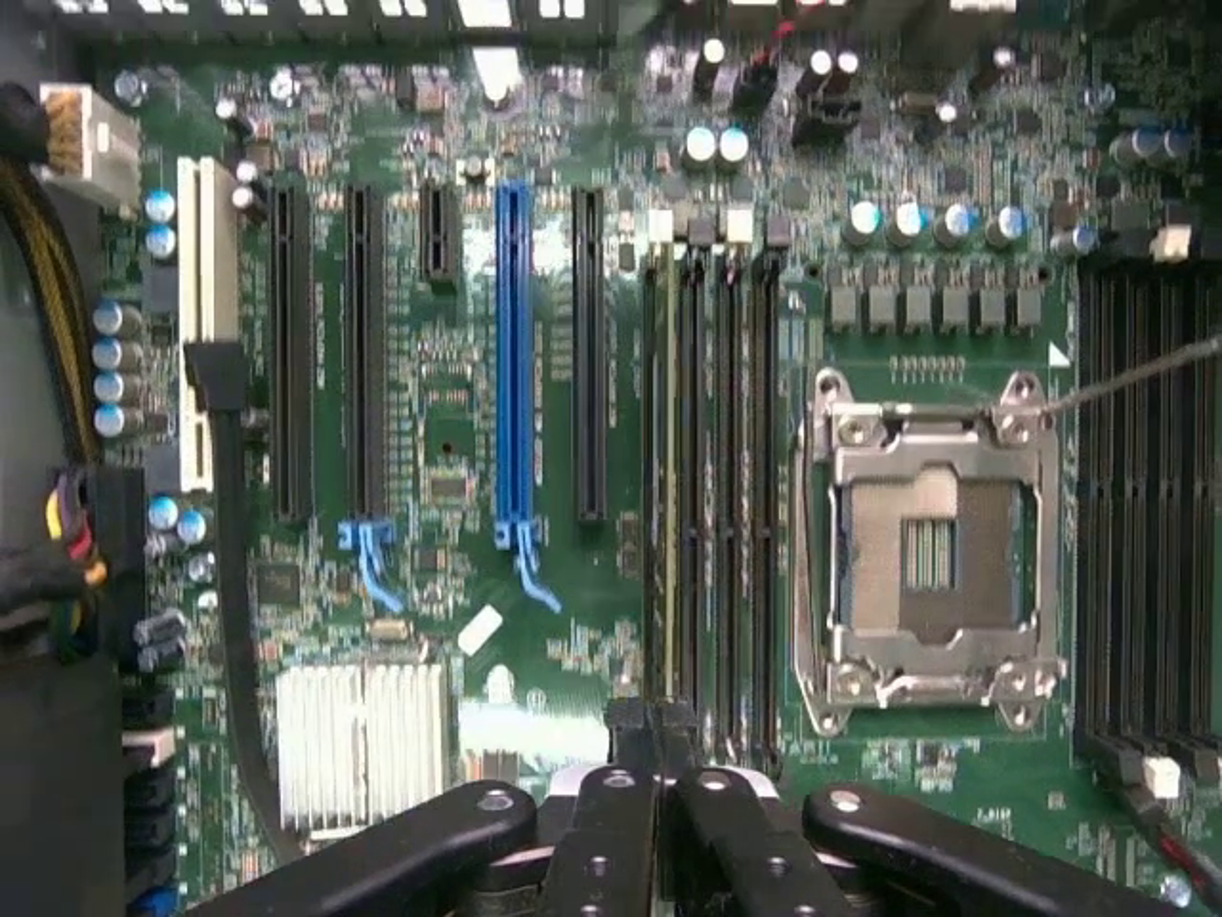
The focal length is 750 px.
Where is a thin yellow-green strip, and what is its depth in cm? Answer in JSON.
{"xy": [671, 478], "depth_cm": 21.0}
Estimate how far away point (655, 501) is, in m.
0.211
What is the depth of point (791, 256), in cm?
21.2
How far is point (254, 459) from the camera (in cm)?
21.0
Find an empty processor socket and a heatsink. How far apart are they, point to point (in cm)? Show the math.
Empty processor socket: pixel (927, 553), depth ≈ 21.2 cm
Heatsink: pixel (363, 736), depth ≈ 20.3 cm
Difference in the image plane ≈ 16.4 cm
Depth difference = 21.2 − 20.3 = 0.9 cm
Total distance = √(difference in the image plane² + depth difference²) = √(16.4² + 0.9²) = 16.4 cm
